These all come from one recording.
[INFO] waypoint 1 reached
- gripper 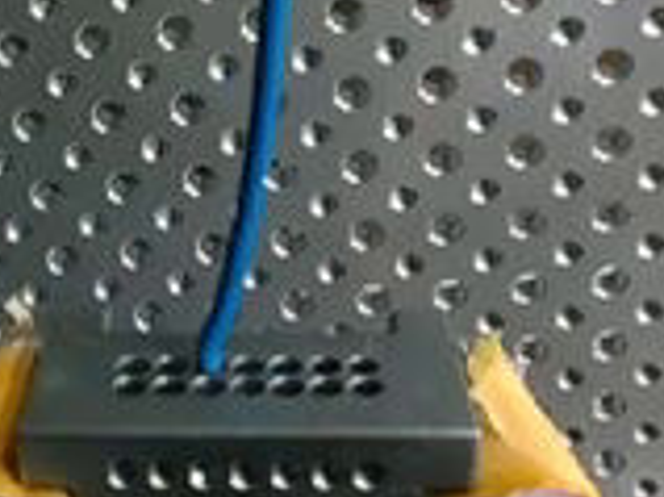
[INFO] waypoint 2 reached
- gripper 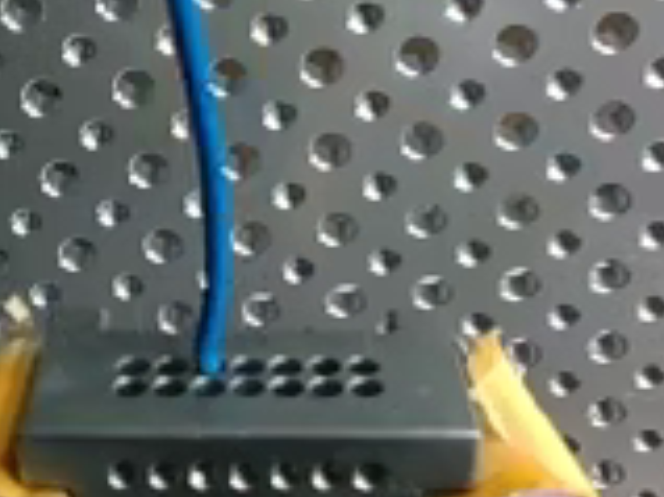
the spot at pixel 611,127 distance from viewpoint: 278 millimetres
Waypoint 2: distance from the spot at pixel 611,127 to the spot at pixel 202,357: 178 millimetres
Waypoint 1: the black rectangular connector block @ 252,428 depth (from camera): 111 millimetres
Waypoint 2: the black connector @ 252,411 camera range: 114 millimetres
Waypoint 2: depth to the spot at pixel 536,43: 265 millimetres
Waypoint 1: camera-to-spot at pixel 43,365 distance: 120 millimetres
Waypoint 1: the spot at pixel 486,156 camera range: 312 millimetres
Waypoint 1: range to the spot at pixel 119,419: 112 millimetres
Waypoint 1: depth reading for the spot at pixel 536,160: 313 millimetres
